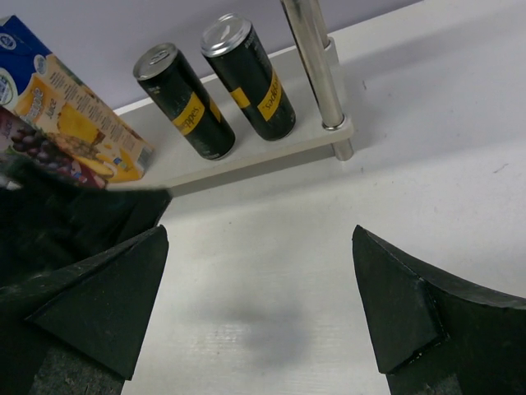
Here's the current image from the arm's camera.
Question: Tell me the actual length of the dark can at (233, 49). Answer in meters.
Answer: 0.149 meters

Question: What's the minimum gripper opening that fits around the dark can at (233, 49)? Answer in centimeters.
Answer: 5.3 centimeters

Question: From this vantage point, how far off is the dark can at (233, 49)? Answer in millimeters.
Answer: 301 millimeters

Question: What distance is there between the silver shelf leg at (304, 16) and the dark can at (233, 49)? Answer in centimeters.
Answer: 7.1 centimeters

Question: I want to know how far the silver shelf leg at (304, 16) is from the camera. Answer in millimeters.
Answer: 280 millimeters

